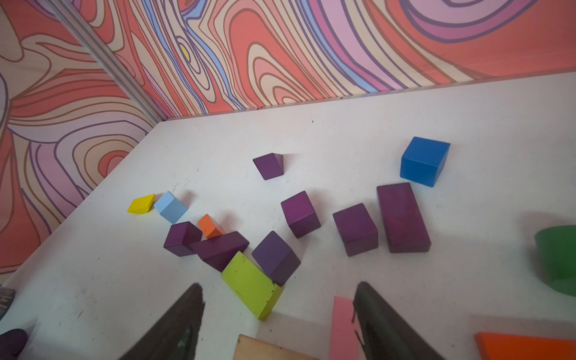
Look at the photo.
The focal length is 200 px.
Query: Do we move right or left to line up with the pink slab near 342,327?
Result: That's right.
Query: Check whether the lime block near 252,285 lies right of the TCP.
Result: Nope.
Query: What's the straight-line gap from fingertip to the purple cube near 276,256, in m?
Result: About 0.092 meters from the purple cube near 276,256.
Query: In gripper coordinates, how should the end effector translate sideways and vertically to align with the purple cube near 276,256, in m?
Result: It's 0.003 meters left and 0.054 meters down in the gripper's frame.
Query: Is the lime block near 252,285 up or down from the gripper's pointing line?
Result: For pointing at the lime block near 252,285, the required vertical shift in the gripper's frame is down.
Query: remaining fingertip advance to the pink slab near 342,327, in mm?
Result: Roughly 19 millimeters ahead of the tips.
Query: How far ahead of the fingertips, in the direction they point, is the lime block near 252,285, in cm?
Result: Estimated 6.8 centimeters.
